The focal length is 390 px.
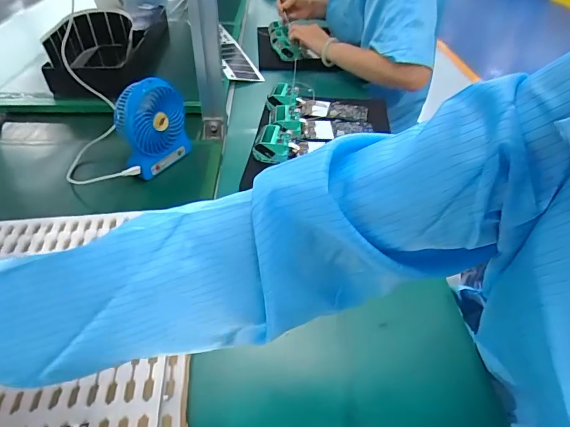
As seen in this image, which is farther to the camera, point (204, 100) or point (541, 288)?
point (204, 100)

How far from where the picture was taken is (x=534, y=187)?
207mm

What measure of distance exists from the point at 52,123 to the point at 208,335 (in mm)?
688

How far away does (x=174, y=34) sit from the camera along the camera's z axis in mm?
1234

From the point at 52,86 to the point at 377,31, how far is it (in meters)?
0.655

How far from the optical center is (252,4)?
1.324m

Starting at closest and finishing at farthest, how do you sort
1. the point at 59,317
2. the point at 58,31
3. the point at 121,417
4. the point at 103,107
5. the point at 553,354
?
the point at 553,354, the point at 59,317, the point at 121,417, the point at 103,107, the point at 58,31

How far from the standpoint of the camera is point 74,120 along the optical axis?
776 mm

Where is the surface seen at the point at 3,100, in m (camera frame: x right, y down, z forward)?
(-0.564, -0.226, 0.785)

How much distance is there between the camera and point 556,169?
0.661 feet

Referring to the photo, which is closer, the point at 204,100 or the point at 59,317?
the point at 59,317

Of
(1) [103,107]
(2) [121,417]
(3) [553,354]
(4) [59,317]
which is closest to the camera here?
(3) [553,354]

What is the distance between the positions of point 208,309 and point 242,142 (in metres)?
0.554

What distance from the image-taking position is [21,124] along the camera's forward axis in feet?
2.464

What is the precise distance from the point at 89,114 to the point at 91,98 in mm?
30

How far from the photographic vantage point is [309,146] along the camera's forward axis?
67.6cm

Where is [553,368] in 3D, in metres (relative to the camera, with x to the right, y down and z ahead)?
(0.137, 0.079, 0.200)

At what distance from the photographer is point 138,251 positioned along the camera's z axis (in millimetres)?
246

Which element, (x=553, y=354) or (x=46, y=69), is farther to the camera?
(x=46, y=69)

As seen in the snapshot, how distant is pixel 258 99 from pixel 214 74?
0.115m

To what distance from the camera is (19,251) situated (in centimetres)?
45.9

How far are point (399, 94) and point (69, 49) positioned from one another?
779 mm

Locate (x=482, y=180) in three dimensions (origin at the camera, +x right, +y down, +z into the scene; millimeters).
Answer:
(107, -18, 212)
